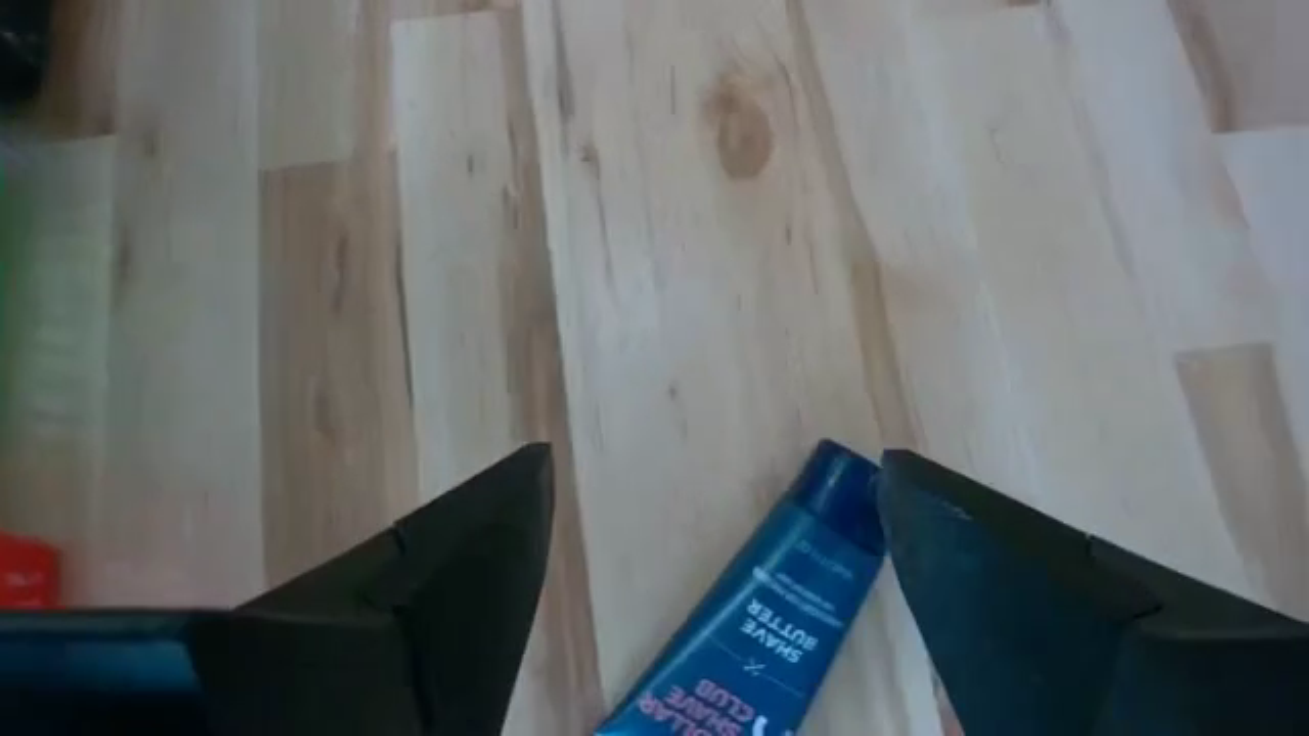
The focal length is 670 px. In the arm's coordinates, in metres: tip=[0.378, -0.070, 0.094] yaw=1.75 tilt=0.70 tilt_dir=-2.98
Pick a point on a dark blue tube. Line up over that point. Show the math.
Dark blue tube: pixel (761, 616)
Where the gripper would land: (691, 543)
Error right in the image ≈ 0.016 m
Error up in the image ≈ -0.020 m
Image right, in the arm's axes = (cos(yaw), sin(yaw)) = (cos(1.75), sin(1.75)) = (-0.178, 0.984)
Image up, in the arm's axes = (-sin(yaw), cos(yaw)) = (-0.984, -0.178)
Move = error right × image right + error up × image up = 0.016 × (-0.178, 0.984) + (-0.020) × (-0.984, -0.178) = (0.017, 0.019) m
Target = tip + move = (0.378, -0.070) + (0.017, 0.019) = (0.395, -0.051) m
Length of the move = √(0.017² + 0.019²) = 0.025 m
Lined up to begin with (within 0.02 m)? 0.025 ≥ 0.02, so no
